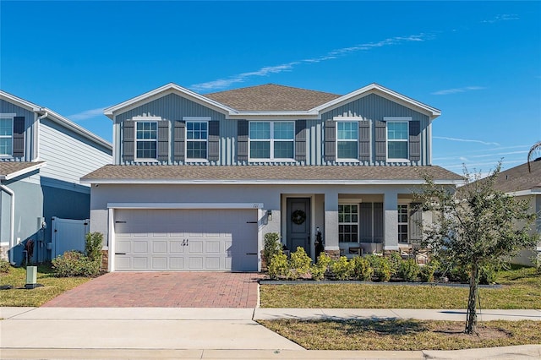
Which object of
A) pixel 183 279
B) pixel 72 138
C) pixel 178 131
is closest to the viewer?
pixel 183 279

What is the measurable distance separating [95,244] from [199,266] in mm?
3594

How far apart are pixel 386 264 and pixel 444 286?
1.72 meters

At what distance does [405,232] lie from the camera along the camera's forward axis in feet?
69.8

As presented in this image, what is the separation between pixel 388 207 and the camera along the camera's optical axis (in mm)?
18094

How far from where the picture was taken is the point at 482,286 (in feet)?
47.8

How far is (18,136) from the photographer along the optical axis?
2008 centimetres

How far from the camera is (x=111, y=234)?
57.9 ft

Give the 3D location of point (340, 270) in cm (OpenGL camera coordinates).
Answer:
(209, -272, -1509)

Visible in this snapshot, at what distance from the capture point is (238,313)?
1121 cm

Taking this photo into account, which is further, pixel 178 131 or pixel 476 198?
pixel 178 131

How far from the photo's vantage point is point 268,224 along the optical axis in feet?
58.2

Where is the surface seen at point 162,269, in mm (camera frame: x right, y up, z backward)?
(-3794, -3139, -17766)

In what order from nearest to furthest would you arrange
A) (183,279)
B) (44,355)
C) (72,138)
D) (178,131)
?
(44,355), (183,279), (178,131), (72,138)

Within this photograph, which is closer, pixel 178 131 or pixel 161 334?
pixel 161 334

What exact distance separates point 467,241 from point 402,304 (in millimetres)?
3369

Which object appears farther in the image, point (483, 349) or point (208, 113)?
point (208, 113)

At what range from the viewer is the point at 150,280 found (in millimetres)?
15766

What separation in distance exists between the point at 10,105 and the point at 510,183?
21567 millimetres

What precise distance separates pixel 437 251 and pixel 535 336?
2.25 metres

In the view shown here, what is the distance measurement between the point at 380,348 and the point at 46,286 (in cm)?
1005

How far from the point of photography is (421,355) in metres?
8.11

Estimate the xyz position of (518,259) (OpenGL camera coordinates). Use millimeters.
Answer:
(9678, -3083, -19688)
